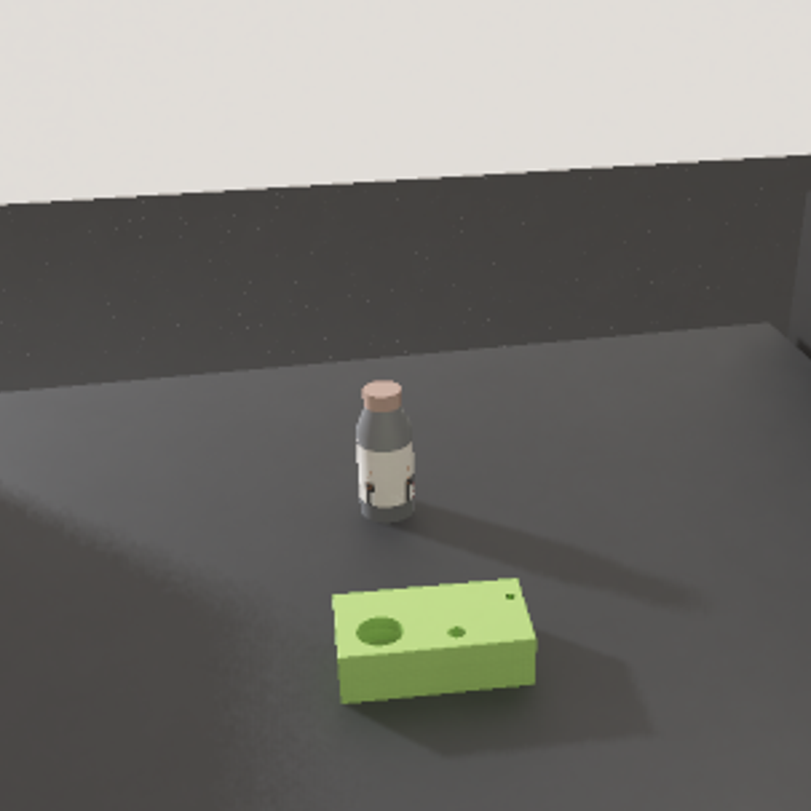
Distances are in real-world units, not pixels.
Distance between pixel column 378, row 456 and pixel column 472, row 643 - 22.4 cm
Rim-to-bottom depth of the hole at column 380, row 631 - 1.9 cm
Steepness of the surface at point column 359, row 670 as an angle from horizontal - 89 degrees
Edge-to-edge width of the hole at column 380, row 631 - 3.1 cm
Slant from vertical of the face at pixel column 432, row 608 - 90 degrees
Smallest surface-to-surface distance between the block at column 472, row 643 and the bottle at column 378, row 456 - 14.8 cm
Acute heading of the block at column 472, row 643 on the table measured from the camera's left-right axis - 5 degrees
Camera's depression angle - 26 degrees
